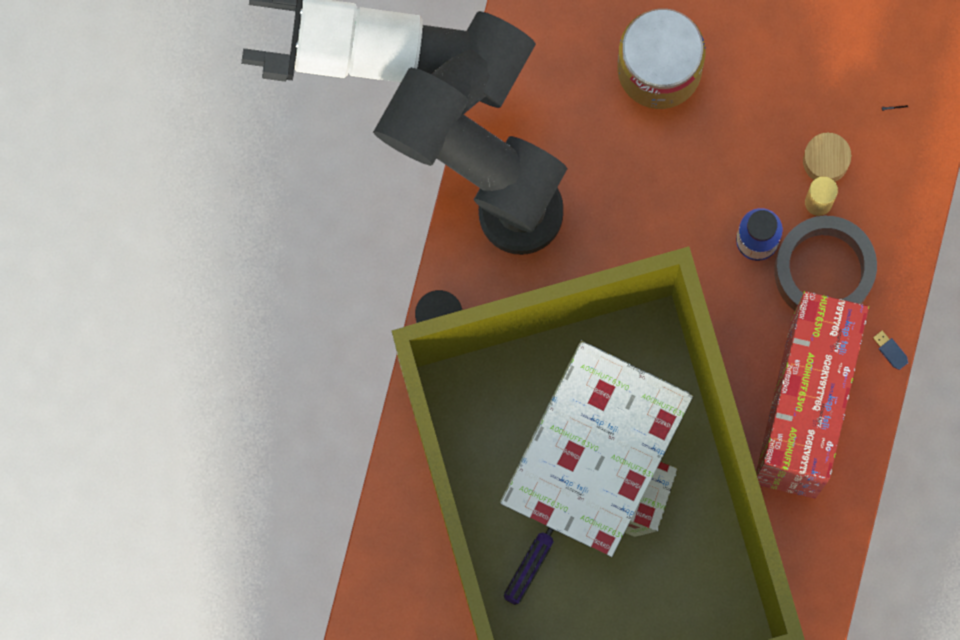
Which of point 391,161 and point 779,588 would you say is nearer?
point 779,588

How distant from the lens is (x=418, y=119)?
400.8 cm

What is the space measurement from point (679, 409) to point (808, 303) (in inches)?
6.72

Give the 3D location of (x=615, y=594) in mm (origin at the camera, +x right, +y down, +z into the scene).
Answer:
(137, 277, 4232)

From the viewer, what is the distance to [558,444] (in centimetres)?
412.0

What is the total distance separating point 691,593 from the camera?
423.1 cm

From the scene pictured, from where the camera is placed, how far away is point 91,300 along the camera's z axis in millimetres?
4923

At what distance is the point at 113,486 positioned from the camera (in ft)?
16.054

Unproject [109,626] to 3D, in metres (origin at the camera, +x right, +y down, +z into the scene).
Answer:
(-0.431, 0.356, 4.871)

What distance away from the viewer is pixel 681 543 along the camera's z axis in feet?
13.904

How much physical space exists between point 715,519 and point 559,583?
17.1cm

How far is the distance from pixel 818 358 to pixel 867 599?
0.865m

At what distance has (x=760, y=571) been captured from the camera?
4131mm

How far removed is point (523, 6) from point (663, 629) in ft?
2.155

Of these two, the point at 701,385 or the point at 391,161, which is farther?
the point at 391,161

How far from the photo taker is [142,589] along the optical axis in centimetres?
487.7
